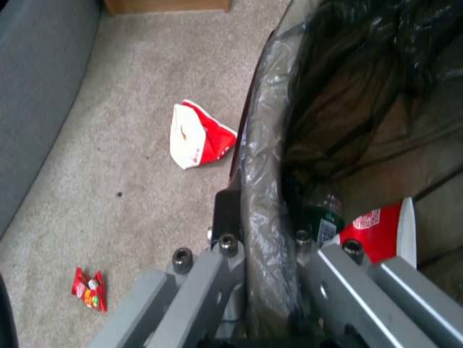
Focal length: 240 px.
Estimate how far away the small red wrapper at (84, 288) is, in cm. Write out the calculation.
True size ≈ 6.6 cm
Edge pixels: (72, 286), (106, 292)
Apparent size = sqrt((106 - 72)^2 + (292 - 286)^2) = 35 px
Depth = focal length * true size / apparent size = 240 * 6.6 / 35 = 45.3 cm
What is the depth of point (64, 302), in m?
0.445
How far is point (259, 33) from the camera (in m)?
0.660
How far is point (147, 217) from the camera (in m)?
0.496
